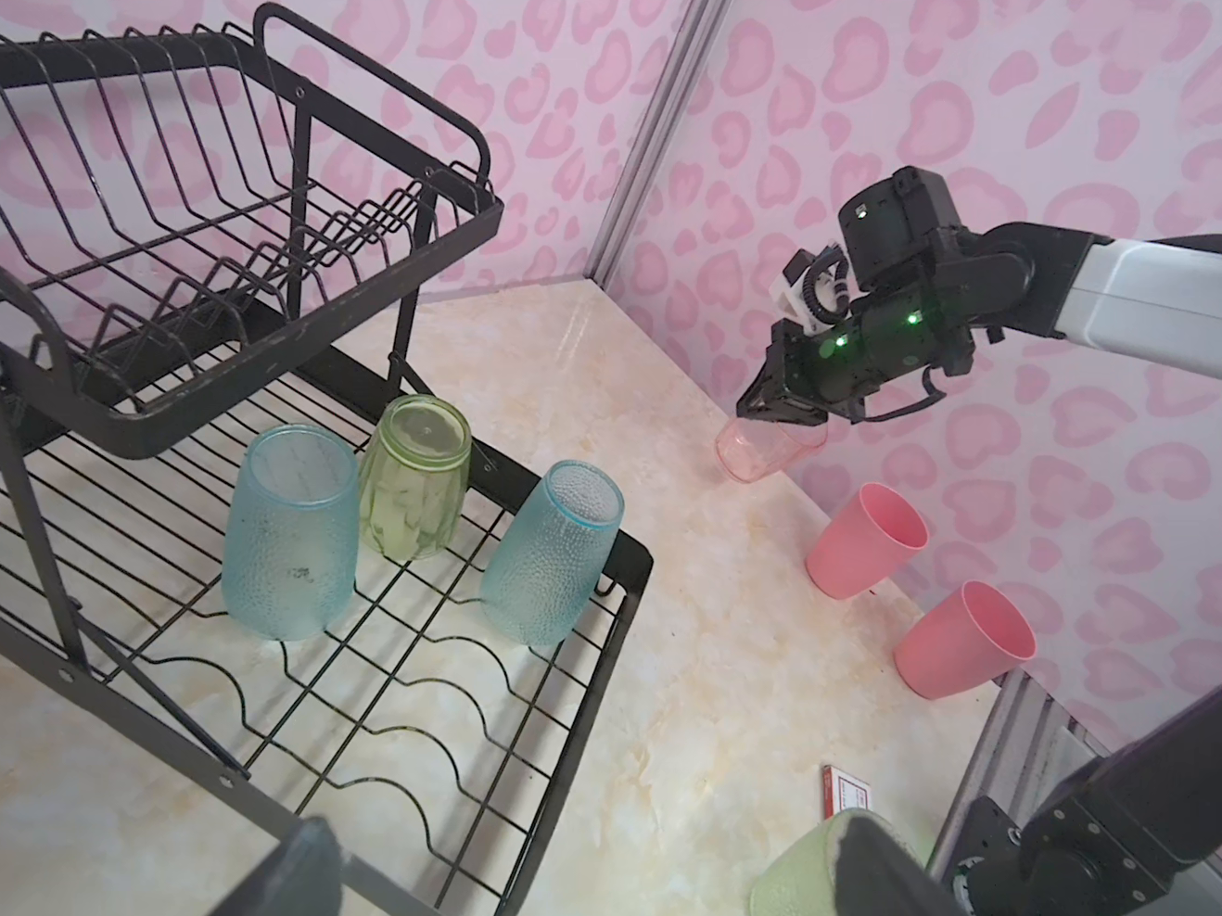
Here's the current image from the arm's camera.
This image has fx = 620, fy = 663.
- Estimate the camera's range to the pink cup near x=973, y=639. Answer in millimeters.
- Roughly 565 mm.
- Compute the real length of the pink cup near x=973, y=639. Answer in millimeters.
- close to 122 mm
